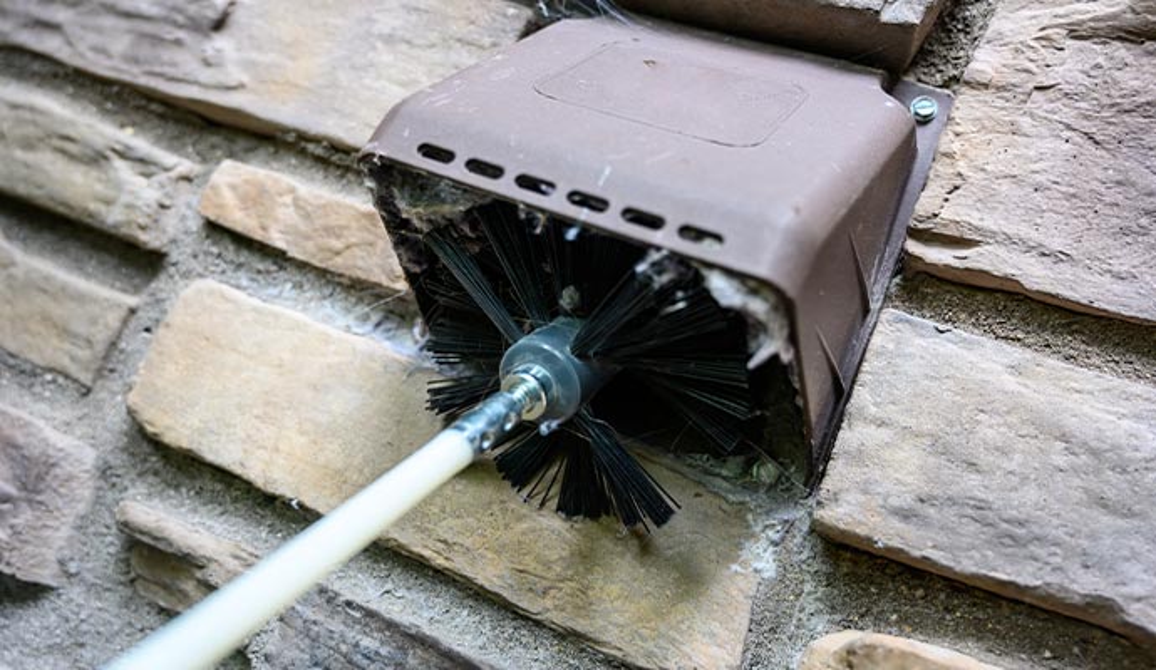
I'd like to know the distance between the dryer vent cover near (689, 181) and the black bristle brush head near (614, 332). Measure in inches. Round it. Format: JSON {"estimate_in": 2}
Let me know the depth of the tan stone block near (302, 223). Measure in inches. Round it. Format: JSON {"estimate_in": 22}
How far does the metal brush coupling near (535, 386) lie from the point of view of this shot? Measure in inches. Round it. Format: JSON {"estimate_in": 18}
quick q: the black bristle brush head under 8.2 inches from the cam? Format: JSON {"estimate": false}
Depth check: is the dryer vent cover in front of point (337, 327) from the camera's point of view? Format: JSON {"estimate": true}
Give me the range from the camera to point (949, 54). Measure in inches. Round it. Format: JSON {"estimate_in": 21}
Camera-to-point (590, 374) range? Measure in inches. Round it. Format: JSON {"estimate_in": 18}
